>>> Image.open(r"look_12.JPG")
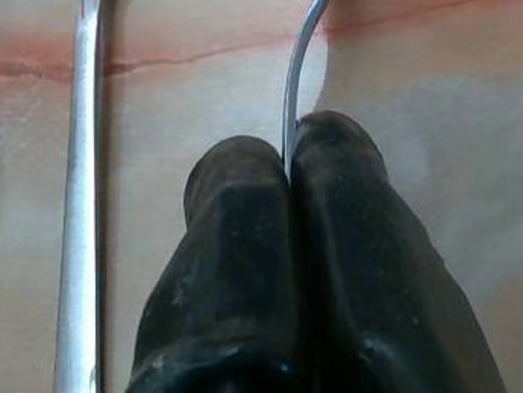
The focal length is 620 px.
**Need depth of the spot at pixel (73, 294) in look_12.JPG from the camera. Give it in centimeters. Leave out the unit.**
10.8

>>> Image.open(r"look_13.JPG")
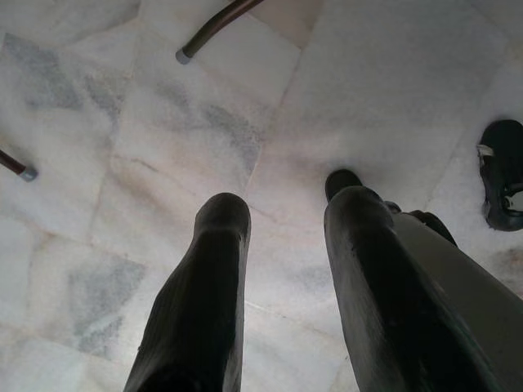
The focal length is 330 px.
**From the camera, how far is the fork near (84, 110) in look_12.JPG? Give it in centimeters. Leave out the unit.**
11.8

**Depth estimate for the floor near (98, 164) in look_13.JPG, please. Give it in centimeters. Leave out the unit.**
64.7

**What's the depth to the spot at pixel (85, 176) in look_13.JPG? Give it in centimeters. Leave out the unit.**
65.4

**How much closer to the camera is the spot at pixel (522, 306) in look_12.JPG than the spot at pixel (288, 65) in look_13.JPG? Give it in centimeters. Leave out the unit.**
47.8

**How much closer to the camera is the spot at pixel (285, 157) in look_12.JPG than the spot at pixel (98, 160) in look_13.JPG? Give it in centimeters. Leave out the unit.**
53.5

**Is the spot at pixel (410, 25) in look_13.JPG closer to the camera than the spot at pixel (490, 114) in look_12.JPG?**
No

